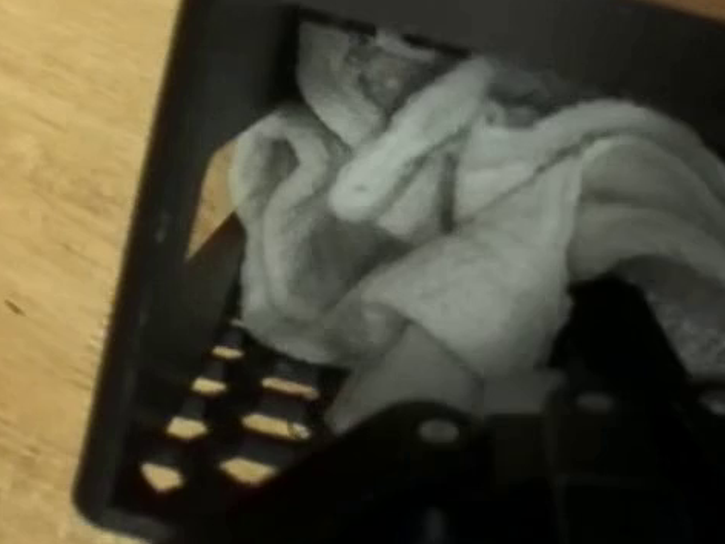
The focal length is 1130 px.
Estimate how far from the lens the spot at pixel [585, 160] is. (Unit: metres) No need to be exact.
0.16 metres.
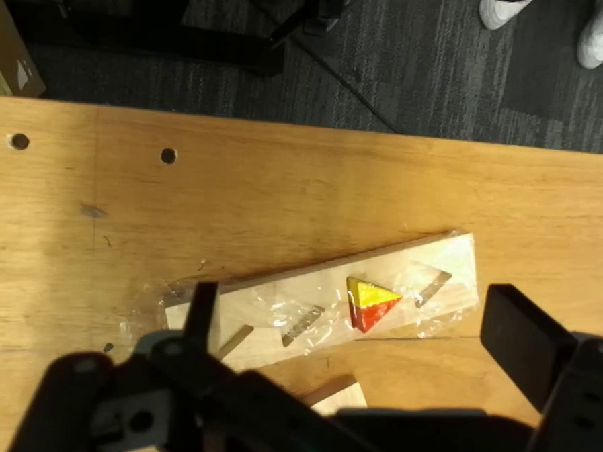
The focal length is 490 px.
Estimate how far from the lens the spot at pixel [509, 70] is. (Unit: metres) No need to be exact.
1.40 metres.
